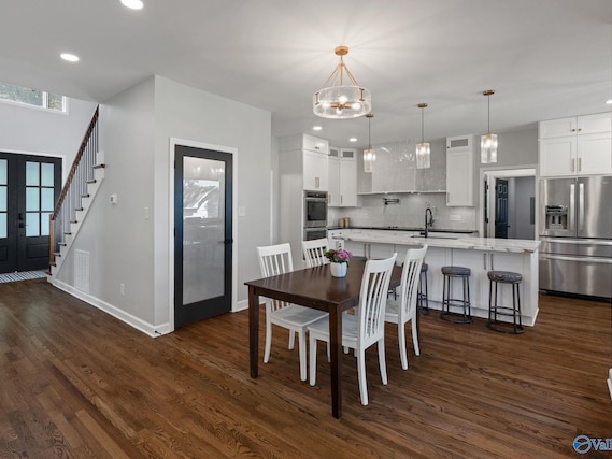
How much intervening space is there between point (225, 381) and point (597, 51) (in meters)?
4.07

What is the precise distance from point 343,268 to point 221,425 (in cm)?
145

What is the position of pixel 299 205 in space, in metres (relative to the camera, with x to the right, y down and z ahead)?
(-0.12, -0.42, 6.32)

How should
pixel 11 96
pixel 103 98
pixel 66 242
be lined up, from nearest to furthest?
pixel 103 98
pixel 66 242
pixel 11 96

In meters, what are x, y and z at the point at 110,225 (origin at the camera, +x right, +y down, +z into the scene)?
(-2.39, -0.05, 4.33)

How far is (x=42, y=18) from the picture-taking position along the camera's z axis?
2523 mm

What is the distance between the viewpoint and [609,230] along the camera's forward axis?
4.94 m

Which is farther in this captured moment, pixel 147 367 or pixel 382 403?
pixel 147 367

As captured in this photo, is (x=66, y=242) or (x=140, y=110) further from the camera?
(x=66, y=242)

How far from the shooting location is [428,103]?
457 centimetres

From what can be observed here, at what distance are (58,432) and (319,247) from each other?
105 inches

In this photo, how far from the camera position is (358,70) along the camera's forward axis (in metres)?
3.48

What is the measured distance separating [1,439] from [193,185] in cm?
269

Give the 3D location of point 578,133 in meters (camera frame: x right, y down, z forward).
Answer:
(3.81, -1.34, 5.18)

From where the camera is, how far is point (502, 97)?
433 cm

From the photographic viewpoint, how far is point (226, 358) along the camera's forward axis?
3110 mm

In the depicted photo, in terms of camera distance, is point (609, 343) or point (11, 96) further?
point (11, 96)

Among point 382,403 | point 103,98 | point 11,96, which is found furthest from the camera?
point 11,96

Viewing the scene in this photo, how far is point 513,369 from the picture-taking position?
117 inches

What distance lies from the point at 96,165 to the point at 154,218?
1.64m

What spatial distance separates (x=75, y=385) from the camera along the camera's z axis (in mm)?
2605

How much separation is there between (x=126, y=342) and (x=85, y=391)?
955 mm

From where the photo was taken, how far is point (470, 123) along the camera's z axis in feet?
18.2
